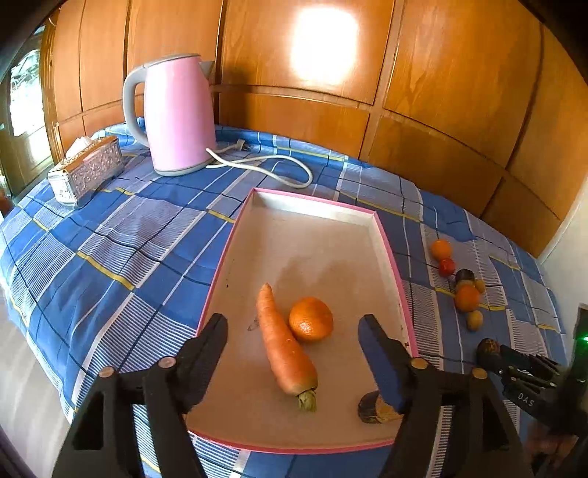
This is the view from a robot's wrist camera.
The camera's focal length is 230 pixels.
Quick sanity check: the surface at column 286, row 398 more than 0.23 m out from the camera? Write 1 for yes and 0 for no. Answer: 0
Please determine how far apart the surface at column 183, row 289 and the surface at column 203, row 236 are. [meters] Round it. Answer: 0.08 m
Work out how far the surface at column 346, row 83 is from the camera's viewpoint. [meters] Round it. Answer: 0.37 m
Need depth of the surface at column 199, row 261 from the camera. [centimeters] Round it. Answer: 25 cm
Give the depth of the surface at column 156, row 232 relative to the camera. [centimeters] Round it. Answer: 27 cm
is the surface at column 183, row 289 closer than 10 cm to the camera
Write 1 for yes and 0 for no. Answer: 0
